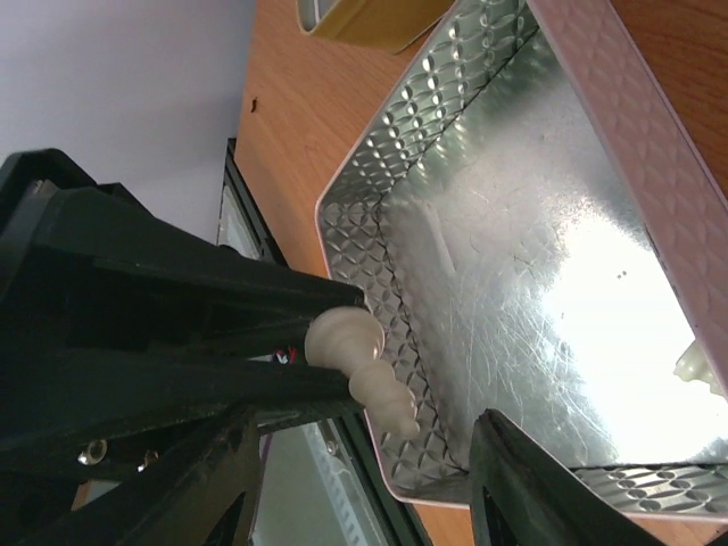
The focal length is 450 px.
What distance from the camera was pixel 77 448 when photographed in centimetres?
9.5

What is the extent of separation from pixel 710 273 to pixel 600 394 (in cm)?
7.6

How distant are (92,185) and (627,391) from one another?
0.643ft

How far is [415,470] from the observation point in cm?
23.6

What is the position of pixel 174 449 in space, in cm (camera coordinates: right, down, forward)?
(-2.9, 2.7, 6.7)

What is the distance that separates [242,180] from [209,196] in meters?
0.129

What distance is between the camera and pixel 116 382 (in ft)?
0.297

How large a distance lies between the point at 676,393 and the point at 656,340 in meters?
0.018

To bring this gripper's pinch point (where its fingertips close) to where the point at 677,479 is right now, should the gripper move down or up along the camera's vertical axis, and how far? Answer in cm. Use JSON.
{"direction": "down", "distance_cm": 3.2}

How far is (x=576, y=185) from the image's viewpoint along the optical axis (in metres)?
0.174

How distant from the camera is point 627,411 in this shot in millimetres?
163

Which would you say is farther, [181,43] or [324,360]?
[181,43]

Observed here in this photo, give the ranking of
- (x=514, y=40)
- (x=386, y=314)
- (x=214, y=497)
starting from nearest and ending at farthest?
1. (x=214, y=497)
2. (x=514, y=40)
3. (x=386, y=314)

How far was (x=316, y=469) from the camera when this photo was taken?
441 mm

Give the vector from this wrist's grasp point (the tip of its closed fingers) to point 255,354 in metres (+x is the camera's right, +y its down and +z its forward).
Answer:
(-0.035, -0.006, 0.044)

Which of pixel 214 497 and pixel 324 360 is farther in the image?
pixel 324 360

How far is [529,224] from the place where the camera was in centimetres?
19.4

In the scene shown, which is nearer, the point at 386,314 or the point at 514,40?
the point at 514,40

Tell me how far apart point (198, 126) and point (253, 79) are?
0.137 meters

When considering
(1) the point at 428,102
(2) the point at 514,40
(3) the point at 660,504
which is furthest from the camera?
(1) the point at 428,102

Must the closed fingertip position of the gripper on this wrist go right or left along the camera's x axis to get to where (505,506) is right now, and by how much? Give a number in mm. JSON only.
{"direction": "right", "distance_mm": 22}

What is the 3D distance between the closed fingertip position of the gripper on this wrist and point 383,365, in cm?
1.3

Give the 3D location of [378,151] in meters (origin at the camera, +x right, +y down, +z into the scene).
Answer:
(0.008, -0.062, 0.230)

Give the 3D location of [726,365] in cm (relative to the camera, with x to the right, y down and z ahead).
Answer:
(8.2, 2.1, 10.0)

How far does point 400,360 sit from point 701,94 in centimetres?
18.4

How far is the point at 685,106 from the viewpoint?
142 mm

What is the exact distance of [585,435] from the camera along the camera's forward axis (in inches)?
7.04
